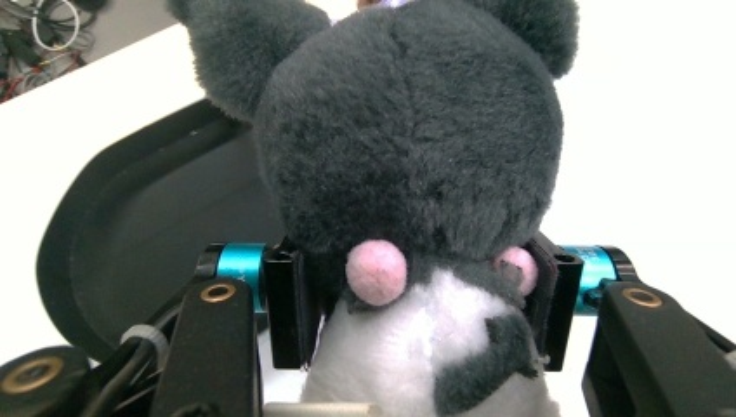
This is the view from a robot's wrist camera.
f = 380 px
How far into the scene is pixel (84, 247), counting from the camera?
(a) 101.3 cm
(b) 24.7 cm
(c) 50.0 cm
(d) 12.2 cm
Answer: (b)
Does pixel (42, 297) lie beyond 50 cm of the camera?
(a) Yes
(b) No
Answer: (b)
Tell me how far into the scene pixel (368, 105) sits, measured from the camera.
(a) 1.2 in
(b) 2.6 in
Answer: (b)
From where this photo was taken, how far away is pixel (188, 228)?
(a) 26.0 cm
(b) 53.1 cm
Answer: (a)
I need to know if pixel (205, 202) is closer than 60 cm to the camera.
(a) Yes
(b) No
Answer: (a)
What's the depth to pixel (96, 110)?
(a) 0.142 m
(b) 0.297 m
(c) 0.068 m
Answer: (b)
